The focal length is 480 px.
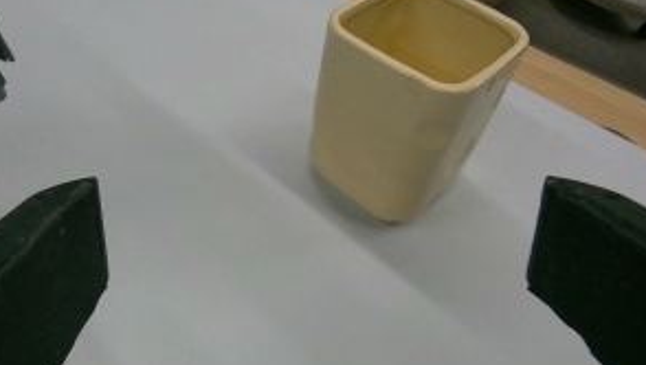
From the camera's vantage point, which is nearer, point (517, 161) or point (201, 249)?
point (201, 249)

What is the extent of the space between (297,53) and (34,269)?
1.156 ft

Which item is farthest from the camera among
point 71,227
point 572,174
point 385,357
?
point 572,174

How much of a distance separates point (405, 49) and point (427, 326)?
0.535 feet

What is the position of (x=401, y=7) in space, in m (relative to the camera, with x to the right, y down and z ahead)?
(0.045, -0.102, 0.279)

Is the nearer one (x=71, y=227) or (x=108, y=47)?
(x=71, y=227)

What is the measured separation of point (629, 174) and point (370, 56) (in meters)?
0.233

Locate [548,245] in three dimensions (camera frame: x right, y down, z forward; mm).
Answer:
(41, 11, 93)

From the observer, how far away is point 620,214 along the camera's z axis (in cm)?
8.0

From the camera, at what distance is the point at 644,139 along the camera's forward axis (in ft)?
1.343

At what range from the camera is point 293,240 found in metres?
0.278

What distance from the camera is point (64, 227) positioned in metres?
0.073

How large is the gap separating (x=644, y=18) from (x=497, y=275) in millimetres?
1726

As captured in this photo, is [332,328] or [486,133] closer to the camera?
[332,328]

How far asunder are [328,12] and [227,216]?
248 millimetres

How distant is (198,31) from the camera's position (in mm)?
399

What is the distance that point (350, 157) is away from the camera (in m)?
0.269

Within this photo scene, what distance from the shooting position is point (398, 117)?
0.228 meters

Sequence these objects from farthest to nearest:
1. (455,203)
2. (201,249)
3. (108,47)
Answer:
(108,47) → (455,203) → (201,249)

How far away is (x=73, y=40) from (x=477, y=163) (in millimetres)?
330

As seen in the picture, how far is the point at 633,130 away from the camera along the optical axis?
1.360 feet

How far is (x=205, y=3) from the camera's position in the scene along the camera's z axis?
42.8 centimetres

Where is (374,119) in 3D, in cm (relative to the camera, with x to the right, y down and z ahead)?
(2.5, -3.1, 23.9)
